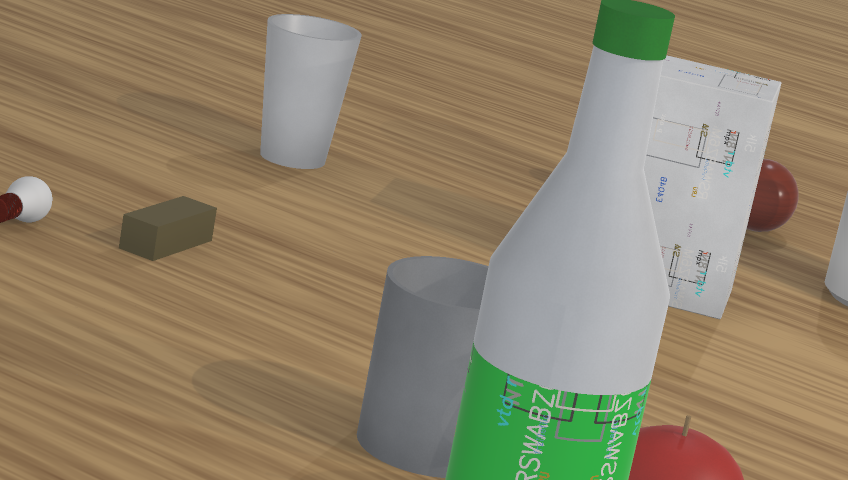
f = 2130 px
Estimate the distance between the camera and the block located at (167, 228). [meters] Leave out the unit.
1.36
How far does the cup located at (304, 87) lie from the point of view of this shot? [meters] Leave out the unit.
1.57
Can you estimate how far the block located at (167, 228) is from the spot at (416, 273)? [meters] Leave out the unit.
0.26
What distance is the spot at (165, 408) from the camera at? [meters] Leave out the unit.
1.14
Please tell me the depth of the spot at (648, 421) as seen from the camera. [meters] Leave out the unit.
1.25
